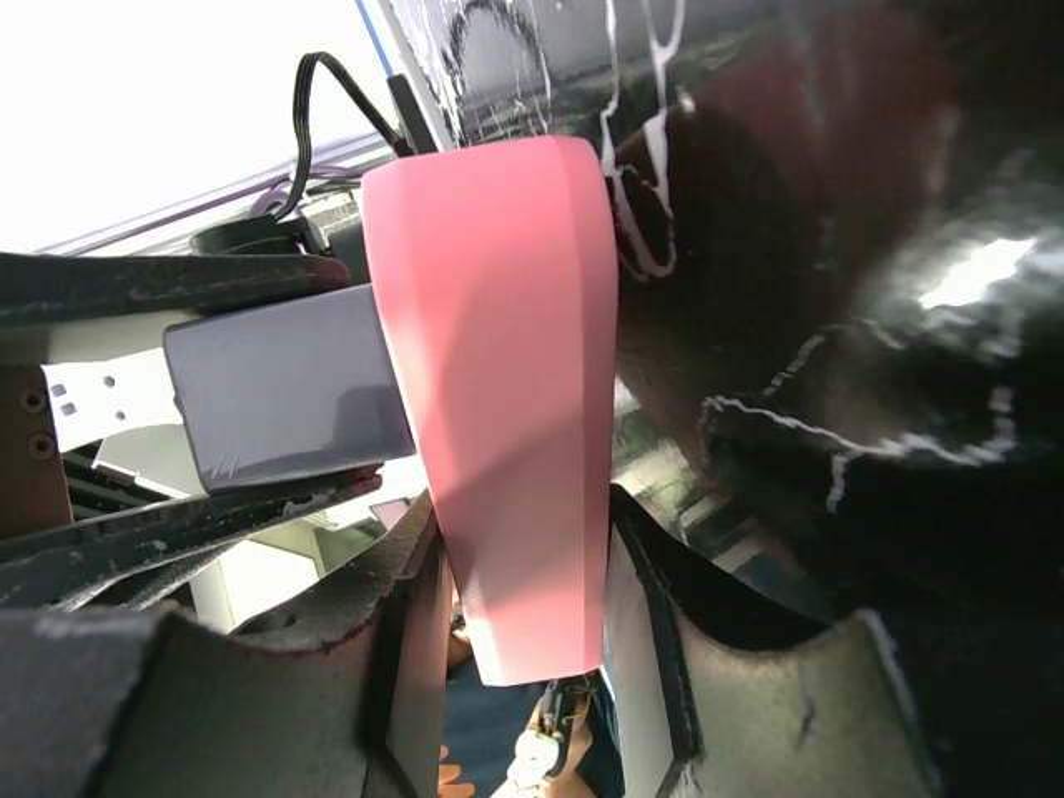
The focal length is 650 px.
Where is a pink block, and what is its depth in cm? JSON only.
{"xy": [489, 240], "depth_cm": 7.7}
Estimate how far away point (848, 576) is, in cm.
7.9
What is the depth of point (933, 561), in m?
0.06
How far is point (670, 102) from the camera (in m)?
0.08
